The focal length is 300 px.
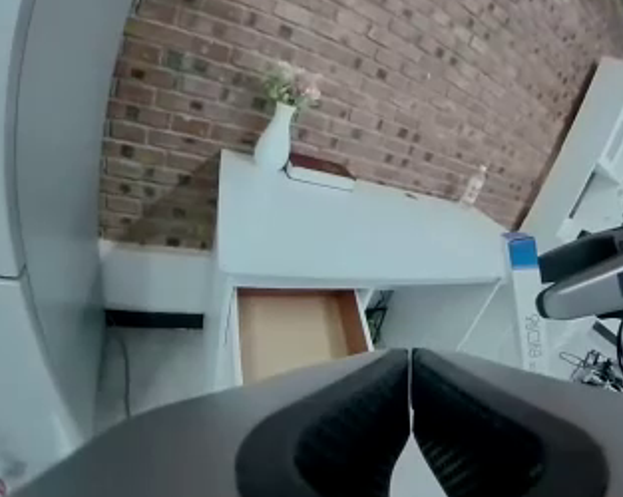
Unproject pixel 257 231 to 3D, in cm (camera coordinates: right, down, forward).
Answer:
(-11.3, -3.4, 65.6)

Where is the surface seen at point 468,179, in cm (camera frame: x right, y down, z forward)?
(83.5, -36.5, 143.1)

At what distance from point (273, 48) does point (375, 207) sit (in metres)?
0.63

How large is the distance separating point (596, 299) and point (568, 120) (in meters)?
2.13

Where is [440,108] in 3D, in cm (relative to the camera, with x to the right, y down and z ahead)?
(54.3, -62.1, 113.6)

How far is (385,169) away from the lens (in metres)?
1.25

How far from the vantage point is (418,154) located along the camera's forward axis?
49.06 inches

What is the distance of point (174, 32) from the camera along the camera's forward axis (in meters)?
0.78

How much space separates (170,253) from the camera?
1.18 m

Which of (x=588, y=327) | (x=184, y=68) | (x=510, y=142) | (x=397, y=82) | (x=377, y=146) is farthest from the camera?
(x=588, y=327)

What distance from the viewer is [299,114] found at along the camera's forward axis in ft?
3.35

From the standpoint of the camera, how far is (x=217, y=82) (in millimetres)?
897

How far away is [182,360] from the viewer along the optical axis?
1.23 meters

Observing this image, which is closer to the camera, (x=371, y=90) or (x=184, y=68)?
(x=184, y=68)

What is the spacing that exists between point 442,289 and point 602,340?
95.99 inches

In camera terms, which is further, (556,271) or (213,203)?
(213,203)

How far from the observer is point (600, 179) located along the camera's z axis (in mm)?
1735

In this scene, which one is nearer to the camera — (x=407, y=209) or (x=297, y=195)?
(x=297, y=195)

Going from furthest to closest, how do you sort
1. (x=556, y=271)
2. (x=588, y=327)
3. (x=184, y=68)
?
1. (x=588, y=327)
2. (x=184, y=68)
3. (x=556, y=271)

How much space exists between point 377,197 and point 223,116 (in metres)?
0.61

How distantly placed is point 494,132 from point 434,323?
104.1 cm

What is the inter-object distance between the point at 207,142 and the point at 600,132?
210.7 cm

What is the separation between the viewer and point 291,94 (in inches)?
33.87
